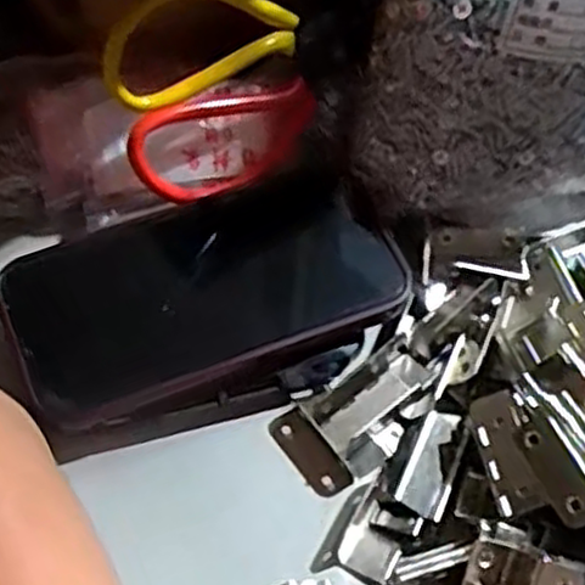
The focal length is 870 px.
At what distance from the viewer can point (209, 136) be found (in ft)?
1.303

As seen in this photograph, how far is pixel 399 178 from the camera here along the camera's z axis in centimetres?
39.2

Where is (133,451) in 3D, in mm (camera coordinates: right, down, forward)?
(-65, 65, 348)

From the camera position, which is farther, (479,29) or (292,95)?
(292,95)

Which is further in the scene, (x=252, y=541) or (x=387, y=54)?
(x=387, y=54)

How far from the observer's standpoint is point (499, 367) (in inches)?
15.15

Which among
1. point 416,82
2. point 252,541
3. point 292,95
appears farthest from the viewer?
point 292,95

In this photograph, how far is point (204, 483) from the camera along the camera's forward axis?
1.124 ft

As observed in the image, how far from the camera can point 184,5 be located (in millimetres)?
366

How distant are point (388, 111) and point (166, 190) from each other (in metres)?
0.098

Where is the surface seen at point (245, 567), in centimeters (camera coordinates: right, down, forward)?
(-1.8, 10.5, 32.7)

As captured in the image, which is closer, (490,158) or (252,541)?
(252,541)

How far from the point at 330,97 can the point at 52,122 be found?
0.129 m

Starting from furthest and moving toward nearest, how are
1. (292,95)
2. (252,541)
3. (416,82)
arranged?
(292,95), (416,82), (252,541)

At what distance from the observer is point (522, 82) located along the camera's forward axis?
356mm

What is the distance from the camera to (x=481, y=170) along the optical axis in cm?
38.3

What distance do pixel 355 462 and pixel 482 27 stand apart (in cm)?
17.2

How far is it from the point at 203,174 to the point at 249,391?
0.105 metres

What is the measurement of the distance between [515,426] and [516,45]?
139 millimetres

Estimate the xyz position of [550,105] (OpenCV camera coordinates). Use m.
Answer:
(0.099, -0.071, 0.364)

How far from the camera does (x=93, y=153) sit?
396 millimetres

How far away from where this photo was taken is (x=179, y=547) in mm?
326

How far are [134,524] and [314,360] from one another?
0.327 ft
